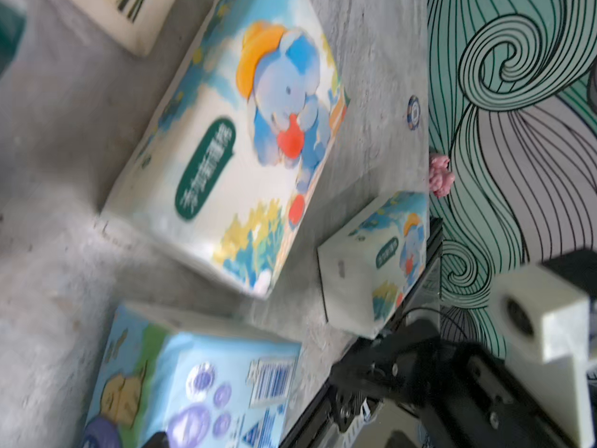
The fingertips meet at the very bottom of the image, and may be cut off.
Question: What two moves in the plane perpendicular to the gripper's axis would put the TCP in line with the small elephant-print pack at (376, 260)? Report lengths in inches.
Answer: right by 3.3 inches, then down by 1.4 inches

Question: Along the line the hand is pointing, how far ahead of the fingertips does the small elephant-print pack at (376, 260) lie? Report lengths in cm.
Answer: 17.9 centimeters

